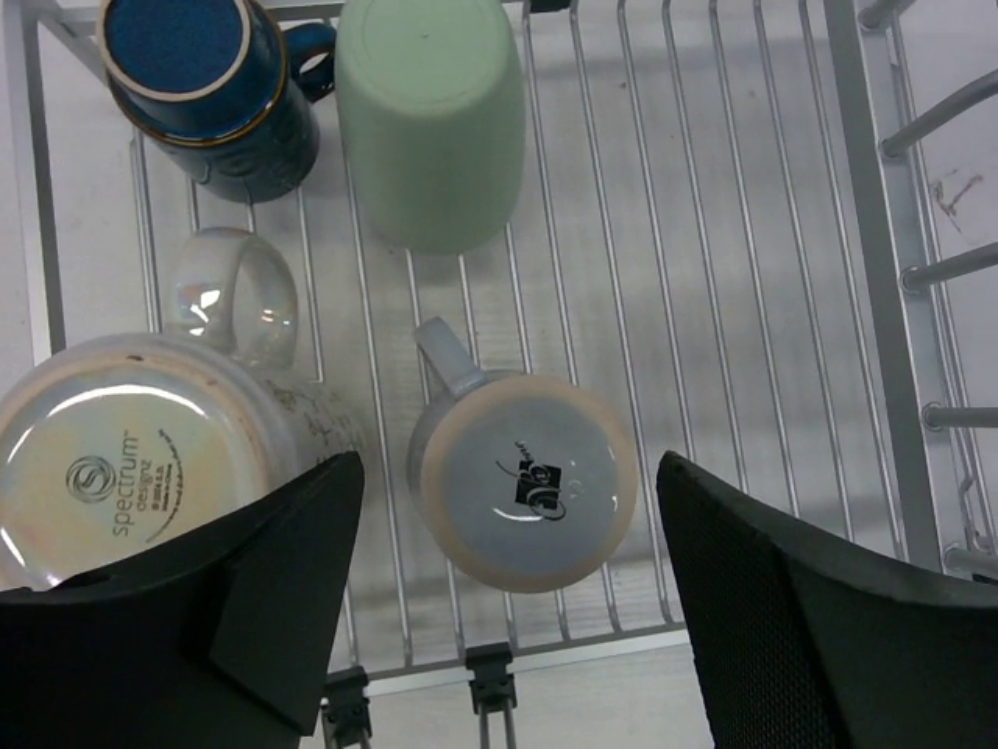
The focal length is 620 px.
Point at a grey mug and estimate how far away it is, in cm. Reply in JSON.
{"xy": [523, 476], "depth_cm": 19.0}
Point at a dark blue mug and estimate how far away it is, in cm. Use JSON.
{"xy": [205, 80], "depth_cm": 20.4}
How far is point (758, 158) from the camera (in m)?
0.349
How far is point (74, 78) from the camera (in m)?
0.327
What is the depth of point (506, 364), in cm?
33.2
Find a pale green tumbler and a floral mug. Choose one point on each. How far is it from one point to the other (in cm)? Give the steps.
Pale green tumbler: pixel (429, 117), depth ≈ 18.4 cm
Floral mug: pixel (142, 470), depth ≈ 15.9 cm
Offset across the image ≈ 12.6 cm
Depth offset = 18.4 - 15.9 = 2.5 cm
Distance = √(offset across the image² + depth offset²) = √(12.6² + 2.5²) = 12.8 cm
